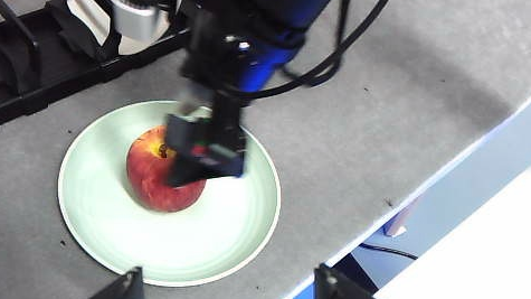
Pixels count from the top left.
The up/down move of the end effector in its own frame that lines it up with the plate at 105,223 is 0.12 m down.
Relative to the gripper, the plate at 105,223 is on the left.
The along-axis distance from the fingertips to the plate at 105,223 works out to 0.29 m.
